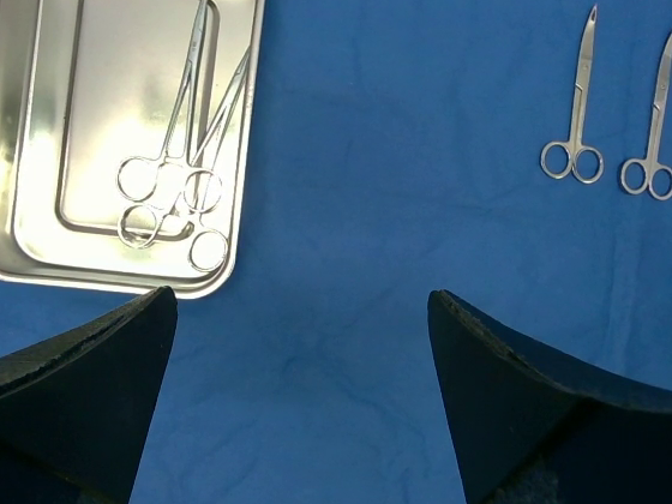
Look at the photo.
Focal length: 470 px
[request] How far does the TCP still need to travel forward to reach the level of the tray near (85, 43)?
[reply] Around 22.3 centimetres to go.
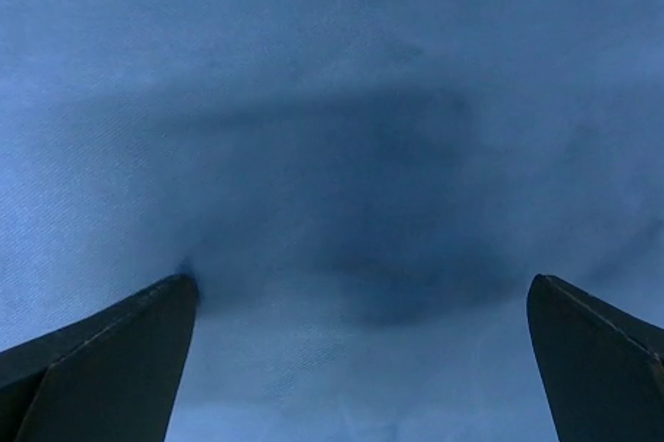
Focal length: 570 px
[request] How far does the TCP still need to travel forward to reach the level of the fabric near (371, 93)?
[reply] Around 2.2 centimetres to go.
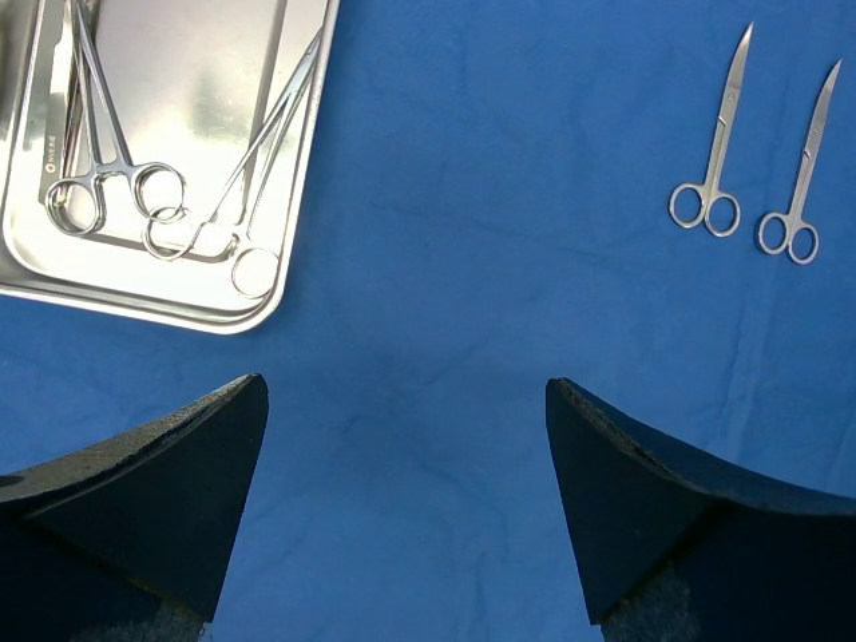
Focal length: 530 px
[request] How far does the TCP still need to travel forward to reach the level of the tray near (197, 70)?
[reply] Around 20.4 centimetres to go.
